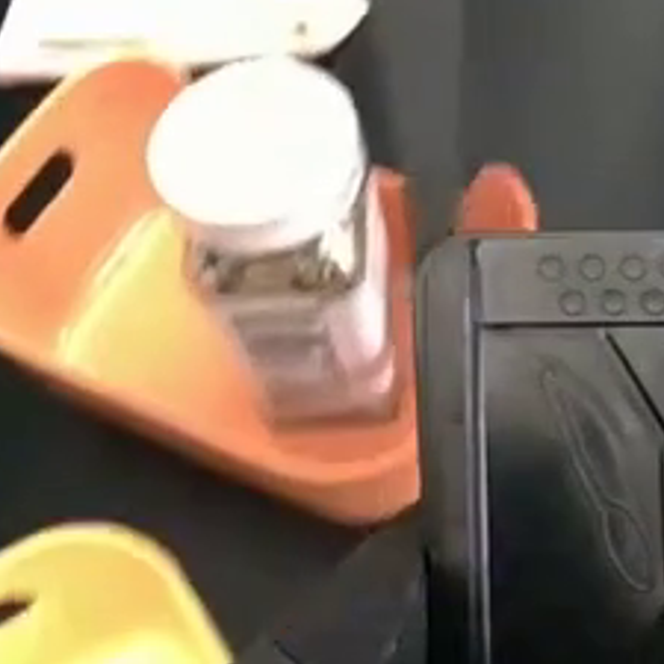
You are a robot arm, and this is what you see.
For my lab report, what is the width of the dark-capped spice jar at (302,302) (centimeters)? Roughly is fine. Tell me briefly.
The breadth of the dark-capped spice jar at (302,302) is about 5 centimeters.
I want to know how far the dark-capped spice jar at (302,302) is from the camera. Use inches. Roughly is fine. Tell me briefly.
The z-distance from the camera to the dark-capped spice jar at (302,302) is 9 inches.
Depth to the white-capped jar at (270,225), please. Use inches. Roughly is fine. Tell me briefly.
The range from the camera to the white-capped jar at (270,225) is 8 inches.
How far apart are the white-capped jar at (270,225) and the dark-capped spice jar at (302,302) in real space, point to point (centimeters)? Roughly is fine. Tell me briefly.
The white-capped jar at (270,225) and the dark-capped spice jar at (302,302) are 3 centimeters apart.
